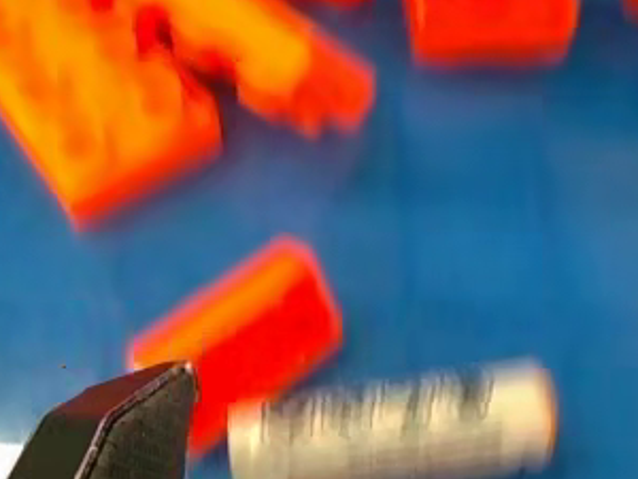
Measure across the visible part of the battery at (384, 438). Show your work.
Physical span ≈ 5.2 cm
Opposite edges: (230, 462), (558, 411)
Span in pixels = √((558 - 230)² + (462 - 411)²) = 332 px
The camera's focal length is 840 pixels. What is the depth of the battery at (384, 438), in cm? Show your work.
Distance = focal length × physical span / span in pixels = 840 × 5.2 / 332 = 13.2 cm
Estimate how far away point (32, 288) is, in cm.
14.5
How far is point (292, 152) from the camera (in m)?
0.163
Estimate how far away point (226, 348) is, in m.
0.135
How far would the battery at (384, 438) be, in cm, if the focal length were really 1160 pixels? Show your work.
Distance = focal length × physical span / span in pixels = 1160 × 5.2 / 332 = 18.2 cm
